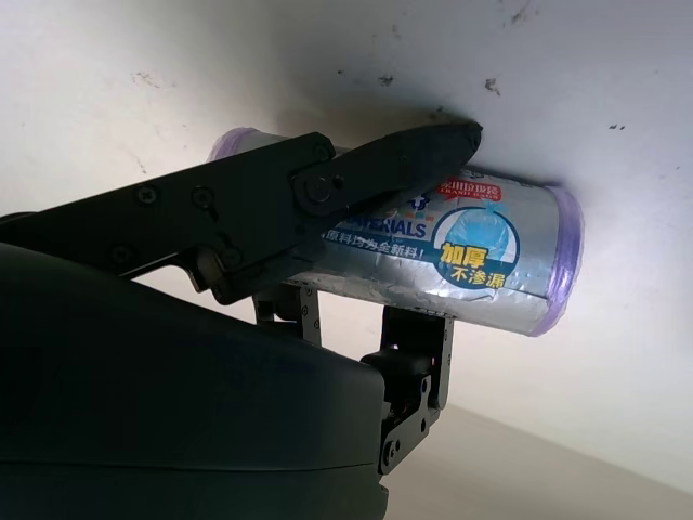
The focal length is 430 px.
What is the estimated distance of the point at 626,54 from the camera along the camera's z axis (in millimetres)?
96

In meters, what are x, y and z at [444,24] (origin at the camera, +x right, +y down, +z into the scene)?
(0.022, -0.059, 0.105)

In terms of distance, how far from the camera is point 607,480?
0.560 metres

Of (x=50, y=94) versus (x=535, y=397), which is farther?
(x=535, y=397)

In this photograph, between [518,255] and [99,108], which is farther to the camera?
[99,108]

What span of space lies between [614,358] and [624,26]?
222 millimetres

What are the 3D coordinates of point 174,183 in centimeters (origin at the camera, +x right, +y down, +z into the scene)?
(-3.1, -1.3, 7.4)

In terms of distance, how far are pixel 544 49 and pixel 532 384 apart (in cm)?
32.9

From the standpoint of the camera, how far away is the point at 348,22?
11.3cm

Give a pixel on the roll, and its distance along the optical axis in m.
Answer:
[488, 254], 0.107 m

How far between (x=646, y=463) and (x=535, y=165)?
1.724 feet

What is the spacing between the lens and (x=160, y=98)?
172mm

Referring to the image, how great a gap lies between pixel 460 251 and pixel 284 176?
49mm

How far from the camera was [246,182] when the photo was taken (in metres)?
0.080

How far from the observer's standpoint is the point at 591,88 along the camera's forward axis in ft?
0.346

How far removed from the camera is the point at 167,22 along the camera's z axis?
0.447 ft

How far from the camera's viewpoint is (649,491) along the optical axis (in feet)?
1.822

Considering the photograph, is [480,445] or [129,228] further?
[480,445]
